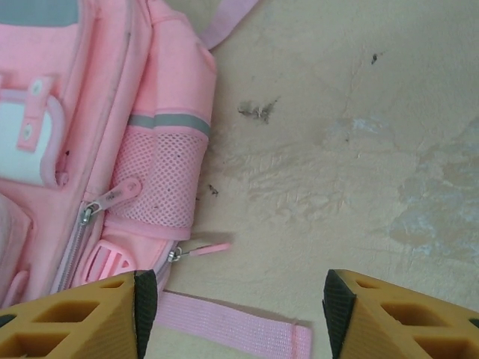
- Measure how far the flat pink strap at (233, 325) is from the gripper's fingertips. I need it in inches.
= 5.5
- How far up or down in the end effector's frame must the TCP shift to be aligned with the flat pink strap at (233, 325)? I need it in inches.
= 4.6 down
